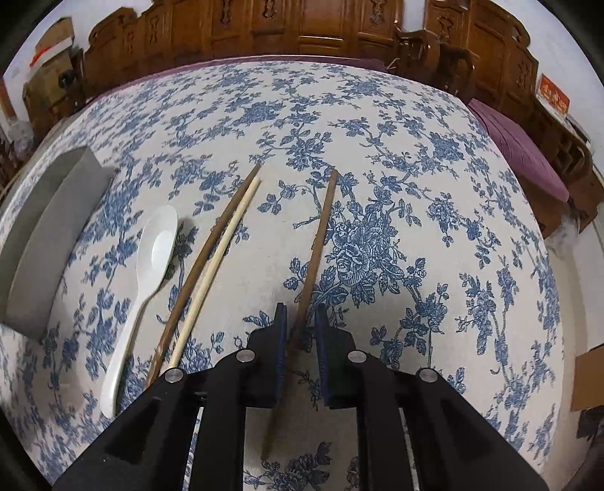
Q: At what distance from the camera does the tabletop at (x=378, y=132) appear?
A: The depth is 8.7 in.
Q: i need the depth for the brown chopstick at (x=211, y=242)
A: The depth is 5.9 in.
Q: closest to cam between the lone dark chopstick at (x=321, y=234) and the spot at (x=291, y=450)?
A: The spot at (x=291, y=450).
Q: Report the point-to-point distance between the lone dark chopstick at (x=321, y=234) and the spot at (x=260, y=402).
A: Somewhere around 4.5 in.
